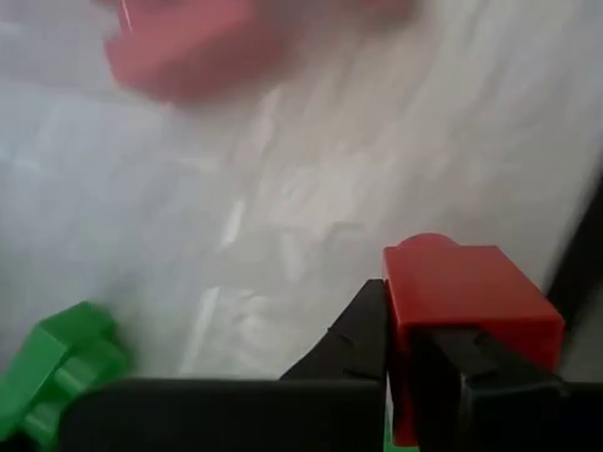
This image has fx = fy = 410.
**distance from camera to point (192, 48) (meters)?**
about 0.191 m

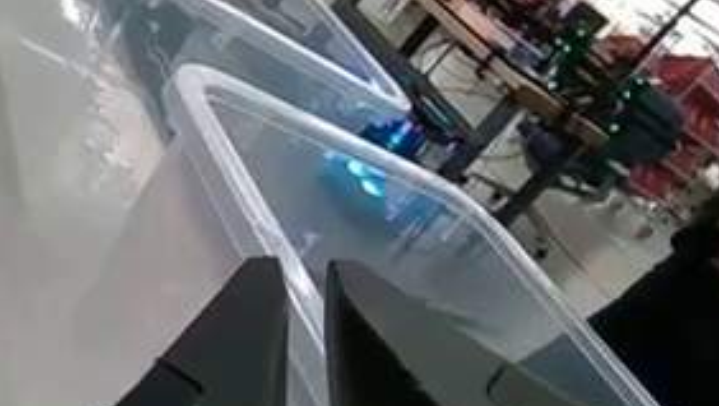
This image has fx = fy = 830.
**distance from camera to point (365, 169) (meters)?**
about 0.329 m

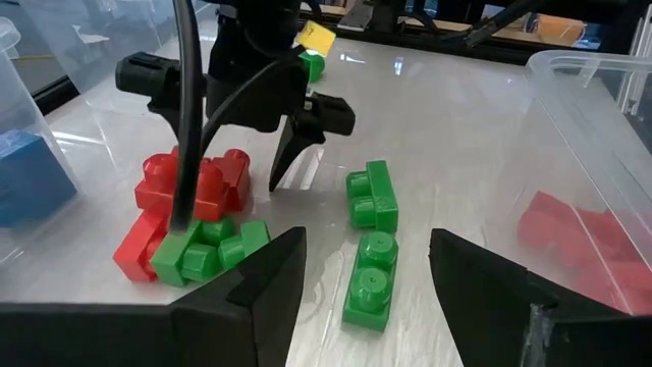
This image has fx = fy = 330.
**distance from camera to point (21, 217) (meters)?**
about 0.268 m

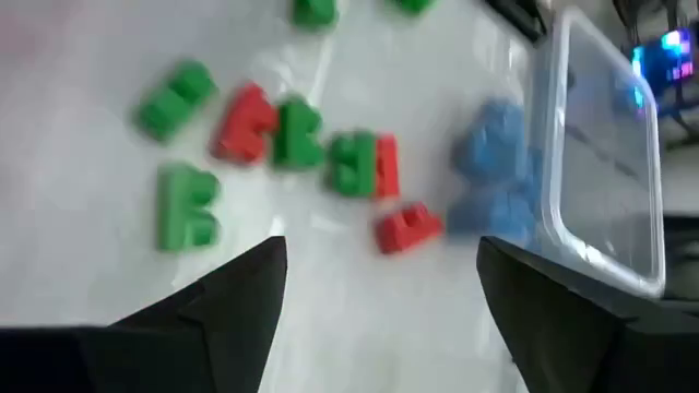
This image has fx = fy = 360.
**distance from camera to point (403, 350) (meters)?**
about 0.356 m

